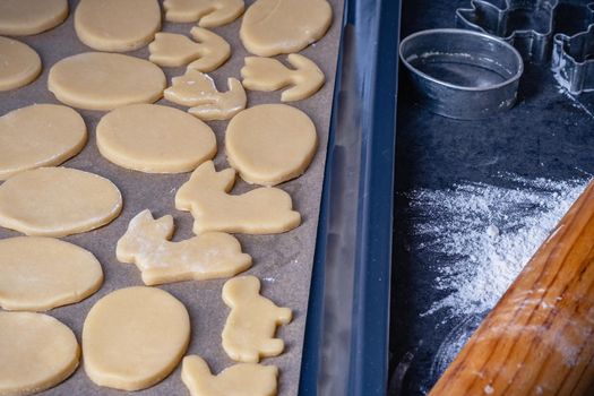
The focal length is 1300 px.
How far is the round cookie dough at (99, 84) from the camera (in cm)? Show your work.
Edge pixels: (47, 76), (166, 85)
True span parallel to the image plane ≈ 7.2 cm
Span in the image = √((166 − 47)² + (85 − 76)²) = 119 px
Distance from the camera = focal length × true span / span in the image = 1300 × 7.2 / 119 = 78.7 cm
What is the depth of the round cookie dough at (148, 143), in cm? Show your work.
Edge pixels: (96, 139), (216, 139)
True span parallel to the image plane ≈ 6.8 cm
Span in the image = 216 − 96 = 120 px
Distance from the camera = focal length × true span / span in the image = 1300 × 6.8 / 120 = 73.7 cm
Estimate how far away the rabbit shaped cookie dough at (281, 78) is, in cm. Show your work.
Edge pixels: (241, 81), (324, 75)
True span parallel to the image plane ≈ 5.0 cm
Span in the image = √((324 − 241)² + (81 − 75)²) = 83 px
Distance from the camera = focal length × true span / span in the image = 1300 × 5.0 / 83 = 78.3 cm
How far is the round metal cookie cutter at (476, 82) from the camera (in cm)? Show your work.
Edge pixels: (401, 61), (523, 62)
True span parallel to the image plane ≈ 7.7 cm
Span in the image = √((523 − 401)² + (62 − 61)²) = 122 px
Distance from the camera = focal length × true span / span in the image = 1300 × 7.7 / 122 = 82.0 cm
